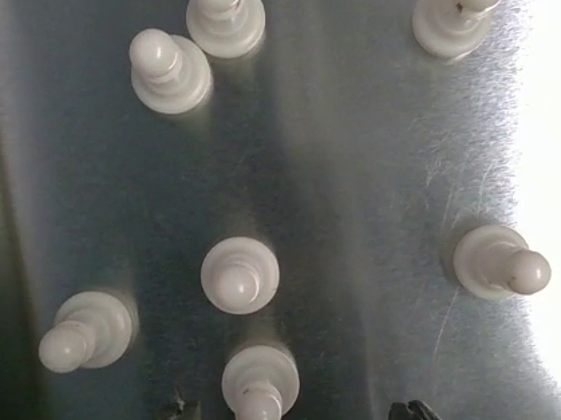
What depth would a depth sensor at the camera report for the point at x=90, y=332? Measure in millimeters.
111 mm.
How far from the camera would you say the point at x=279, y=355 is? Measure in millimeters.
121 mm.
Looking at this photo, what's the depth of the point at x=217, y=181? Measure in millimeters.
124 mm.
how far is it the point at x=193, y=99 to the point at x=508, y=28
Measure in millimeters.
68 mm.
What's the length of the vector from the point at x=90, y=332 to the point at x=271, y=369? Measure in millimeters.
37 mm.
does the point at x=508, y=28 sit further than 90 mm away from the lens
Yep.
Could you check if the point at x=208, y=236 is closer to the camera than 270 mm?
Yep.
